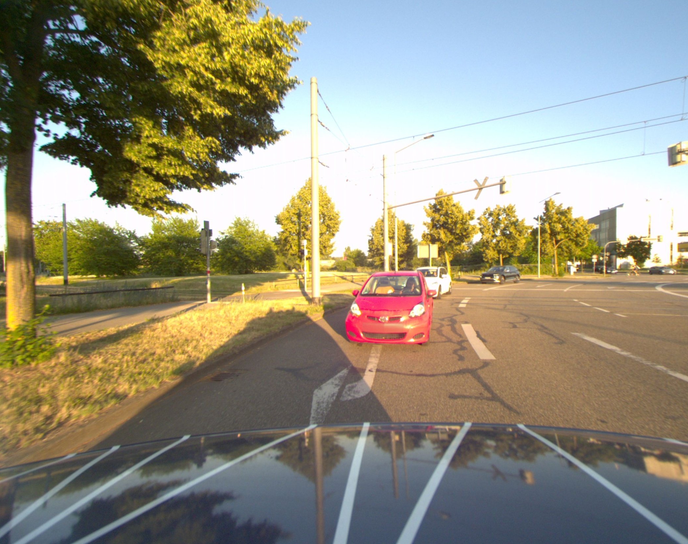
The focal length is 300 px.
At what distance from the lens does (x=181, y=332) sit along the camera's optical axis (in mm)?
7994

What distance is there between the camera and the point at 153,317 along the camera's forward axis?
11244 mm

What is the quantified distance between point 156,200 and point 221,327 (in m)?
3.88

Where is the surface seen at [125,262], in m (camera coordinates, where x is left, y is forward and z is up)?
(31.28, 46.16, 1.33)

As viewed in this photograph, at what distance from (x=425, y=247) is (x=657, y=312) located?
1723 centimetres

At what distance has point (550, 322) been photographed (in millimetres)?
7942

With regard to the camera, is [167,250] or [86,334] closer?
[86,334]

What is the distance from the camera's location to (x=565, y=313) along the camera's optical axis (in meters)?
9.16

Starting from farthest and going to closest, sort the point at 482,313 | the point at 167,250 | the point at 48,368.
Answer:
1. the point at 167,250
2. the point at 482,313
3. the point at 48,368

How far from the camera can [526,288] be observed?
19.8 meters

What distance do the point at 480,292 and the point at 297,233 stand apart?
17323 mm

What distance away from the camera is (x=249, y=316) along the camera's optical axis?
32.2 ft

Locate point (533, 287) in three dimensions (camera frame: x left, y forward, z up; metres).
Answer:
(-13.73, 20.49, -1.10)

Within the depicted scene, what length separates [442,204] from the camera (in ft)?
93.4

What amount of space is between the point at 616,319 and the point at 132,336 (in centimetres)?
1281

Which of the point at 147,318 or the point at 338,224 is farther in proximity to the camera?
the point at 338,224

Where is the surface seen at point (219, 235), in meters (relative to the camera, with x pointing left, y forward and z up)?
(20.48, 51.86, 6.14)

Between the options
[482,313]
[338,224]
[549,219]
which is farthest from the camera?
[549,219]

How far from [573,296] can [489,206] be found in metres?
25.4

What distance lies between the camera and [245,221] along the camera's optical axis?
51877 mm

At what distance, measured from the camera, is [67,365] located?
17.1 ft

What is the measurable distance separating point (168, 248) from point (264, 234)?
1482 centimetres

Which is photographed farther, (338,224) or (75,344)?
(338,224)
